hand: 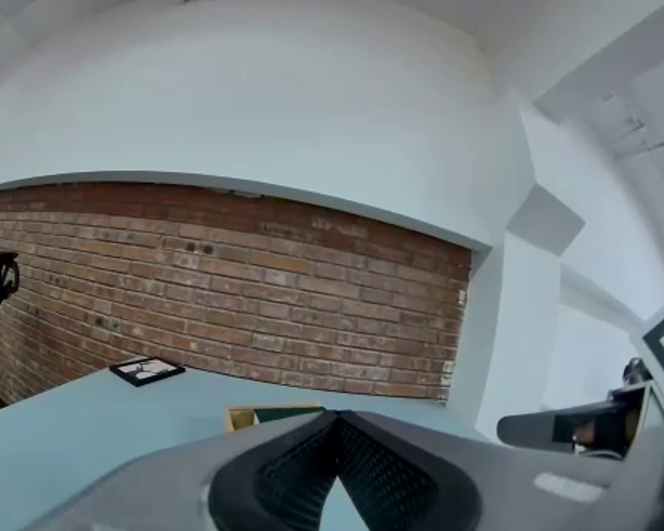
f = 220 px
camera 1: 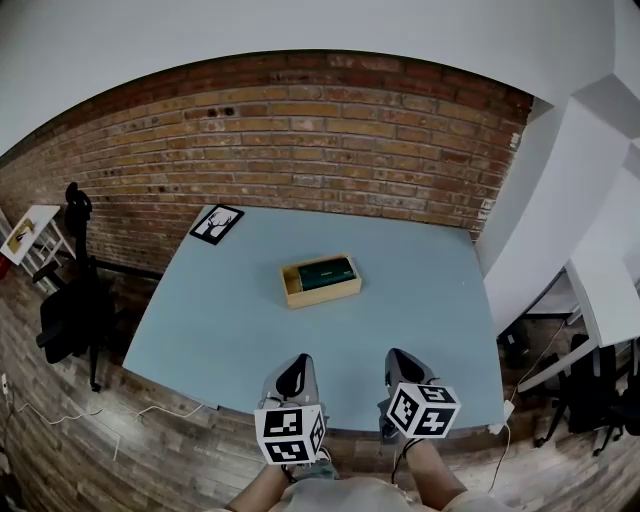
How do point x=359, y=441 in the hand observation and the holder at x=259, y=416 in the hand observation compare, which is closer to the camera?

Point x=359, y=441 in the hand observation.

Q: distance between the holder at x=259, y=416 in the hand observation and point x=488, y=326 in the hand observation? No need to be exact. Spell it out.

Eighty-two centimetres.

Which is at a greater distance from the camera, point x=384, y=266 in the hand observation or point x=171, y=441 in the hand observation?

Point x=384, y=266 in the hand observation.

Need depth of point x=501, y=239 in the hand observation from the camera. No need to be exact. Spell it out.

Seventy-six centimetres.

